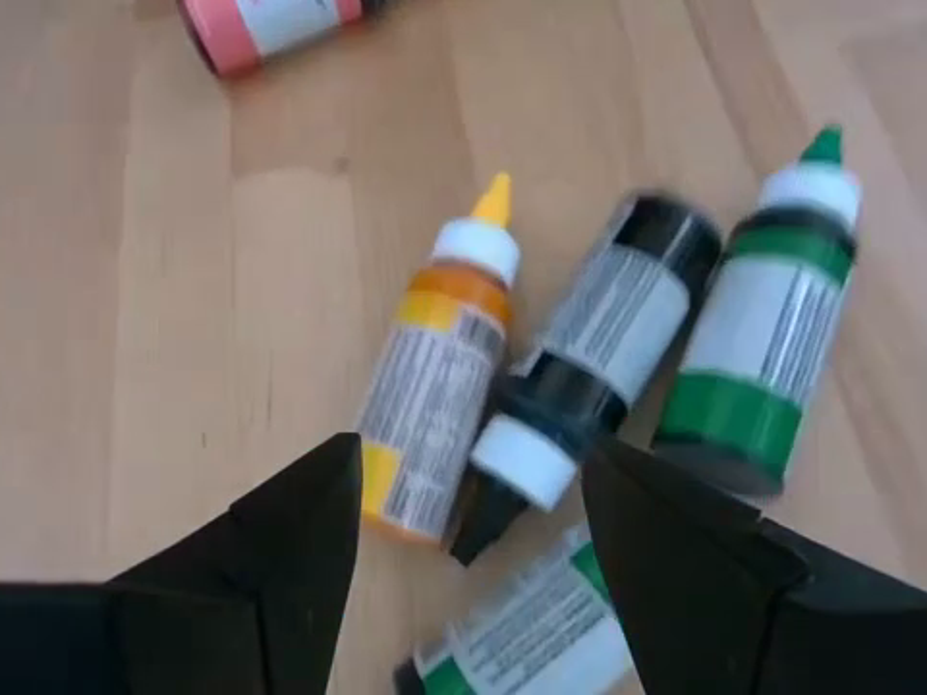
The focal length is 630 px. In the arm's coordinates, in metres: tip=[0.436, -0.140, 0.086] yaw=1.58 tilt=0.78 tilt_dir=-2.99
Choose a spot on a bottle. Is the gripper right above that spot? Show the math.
Bottle: at (418, 421)
Going straight down, the gripper lands at: (485, 523)
Gap right in the picture ~ -0.017 m
Gap up in the picture ~ 0.025 m
Picture right, in the arm's axes = (cos(yaw), sin(yaw)) = (cos(1.58), sin(1.58)) = (-0.009, 1.000)
Picture up, in the arm's axes = (-sin(yaw), cos(yaw)) = (-1.000, -0.009)
Move = gap right * picture right + gap up * picture up = -0.017 * (-0.009, 1.000) + 0.025 * (-1.000, -0.009) = (-0.025, -0.017) m
New position = tip + move = (0.436, -0.140) + (-0.025, -0.017) = (0.411, -0.157) m
Distance to move = sqrt((-0.025)**2 + (-0.017)**2) = 0.030 m
Lined up (within 0.02 m)? 0.030 >= 0.02, so no
